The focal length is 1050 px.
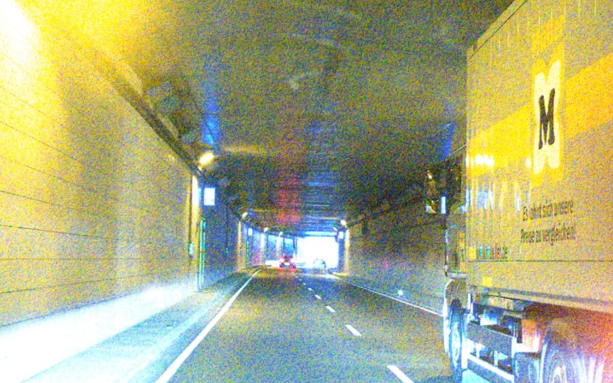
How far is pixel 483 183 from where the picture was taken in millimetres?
11749

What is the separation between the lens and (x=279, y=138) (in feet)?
97.3

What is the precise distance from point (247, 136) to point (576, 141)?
2146 cm

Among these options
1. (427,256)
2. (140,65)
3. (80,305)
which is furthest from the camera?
(427,256)

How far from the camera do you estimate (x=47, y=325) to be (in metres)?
11.6

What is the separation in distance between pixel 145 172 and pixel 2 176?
10.5m

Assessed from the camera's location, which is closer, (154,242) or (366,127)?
(154,242)

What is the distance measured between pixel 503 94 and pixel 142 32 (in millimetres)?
6880

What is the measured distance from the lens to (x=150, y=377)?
1322 centimetres

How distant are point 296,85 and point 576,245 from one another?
12.7m

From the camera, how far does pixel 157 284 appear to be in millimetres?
22255

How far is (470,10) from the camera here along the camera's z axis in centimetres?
1397

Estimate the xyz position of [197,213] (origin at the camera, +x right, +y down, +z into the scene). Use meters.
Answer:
(-3.49, 0.69, 33.44)

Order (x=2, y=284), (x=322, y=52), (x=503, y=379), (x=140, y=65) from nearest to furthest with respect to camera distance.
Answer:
1. (x=2, y=284)
2. (x=503, y=379)
3. (x=322, y=52)
4. (x=140, y=65)

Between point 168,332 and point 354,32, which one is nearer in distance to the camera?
point 354,32

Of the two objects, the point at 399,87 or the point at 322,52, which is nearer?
the point at 322,52

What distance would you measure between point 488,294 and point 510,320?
430 millimetres

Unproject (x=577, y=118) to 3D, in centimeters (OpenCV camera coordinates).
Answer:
(209, -53, 815)

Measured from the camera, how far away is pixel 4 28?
9.59 meters

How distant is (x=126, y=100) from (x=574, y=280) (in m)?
10.9

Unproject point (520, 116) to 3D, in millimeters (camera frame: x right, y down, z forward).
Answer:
(2040, -683, 10080)

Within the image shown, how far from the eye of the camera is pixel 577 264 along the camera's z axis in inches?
318

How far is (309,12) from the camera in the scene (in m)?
14.2
